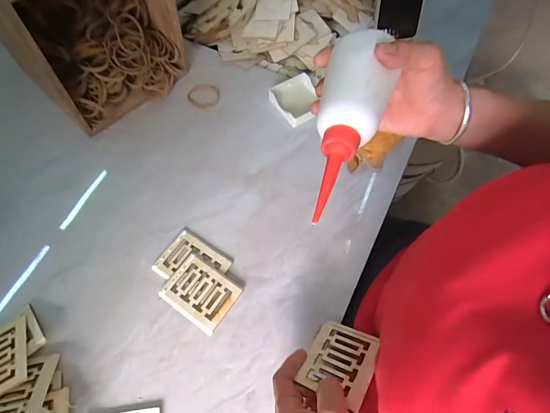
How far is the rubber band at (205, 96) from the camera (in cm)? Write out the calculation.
Edge pixels: (186, 96), (220, 96)
Real size ≈ 5.6 cm
Size in pixels = 220 - 186 = 34 px
Focal length ≈ 320 px
Distance = focal length * real size / size in pixels = 320 * 5.6 / 34 = 52.7 cm
